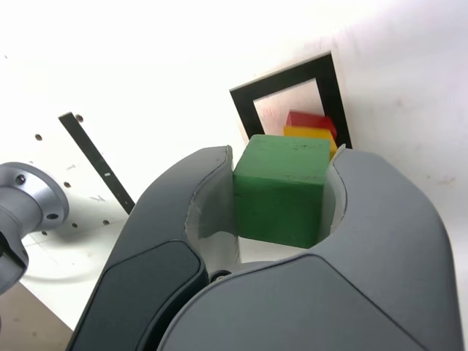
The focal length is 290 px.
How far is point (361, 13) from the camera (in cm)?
23.3
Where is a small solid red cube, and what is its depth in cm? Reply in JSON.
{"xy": [297, 118], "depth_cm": 27.2}
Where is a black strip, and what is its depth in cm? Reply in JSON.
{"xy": [69, 121], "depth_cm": 31.6}
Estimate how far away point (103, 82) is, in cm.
28.8
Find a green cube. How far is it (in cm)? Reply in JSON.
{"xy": [293, 208], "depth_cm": 11.3}
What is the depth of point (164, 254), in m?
0.072
